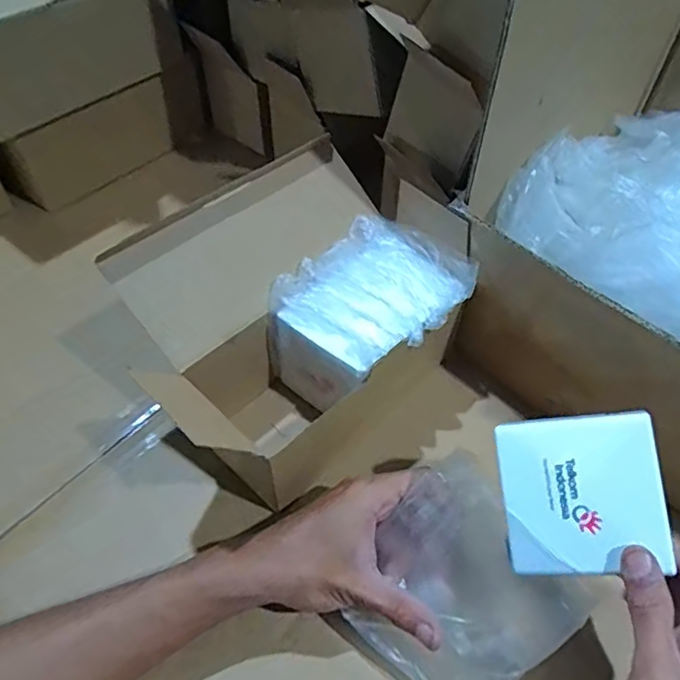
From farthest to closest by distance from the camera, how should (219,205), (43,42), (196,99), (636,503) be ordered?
1. (196,99)
2. (43,42)
3. (219,205)
4. (636,503)

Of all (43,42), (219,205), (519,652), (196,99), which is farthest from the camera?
(196,99)

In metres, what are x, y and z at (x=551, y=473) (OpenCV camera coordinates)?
(0.121, 0.076, 0.315)

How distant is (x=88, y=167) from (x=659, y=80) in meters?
0.590

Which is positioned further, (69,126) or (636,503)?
(69,126)

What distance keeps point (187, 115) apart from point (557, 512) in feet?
1.915

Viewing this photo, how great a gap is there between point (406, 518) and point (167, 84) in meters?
0.524

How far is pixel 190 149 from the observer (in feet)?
2.252

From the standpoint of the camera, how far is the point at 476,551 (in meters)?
0.348

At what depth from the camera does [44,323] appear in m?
0.526

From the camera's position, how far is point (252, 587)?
1.126ft

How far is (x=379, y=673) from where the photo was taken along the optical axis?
0.360 m

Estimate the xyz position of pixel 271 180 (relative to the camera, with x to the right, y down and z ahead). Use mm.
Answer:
(-52, -125, 440)

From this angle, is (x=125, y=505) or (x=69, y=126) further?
(x=69, y=126)

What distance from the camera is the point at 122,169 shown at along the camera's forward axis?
644 mm

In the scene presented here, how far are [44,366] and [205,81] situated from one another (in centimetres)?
36.6

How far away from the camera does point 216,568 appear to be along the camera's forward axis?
0.348 meters

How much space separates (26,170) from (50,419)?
0.879 ft

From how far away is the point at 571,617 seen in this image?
32.1cm

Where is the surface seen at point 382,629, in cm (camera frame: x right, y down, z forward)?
(2.7, 17.9, 35.4)

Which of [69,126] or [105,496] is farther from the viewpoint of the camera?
[69,126]

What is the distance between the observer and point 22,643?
1.061 feet

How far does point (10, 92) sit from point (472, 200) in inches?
20.60
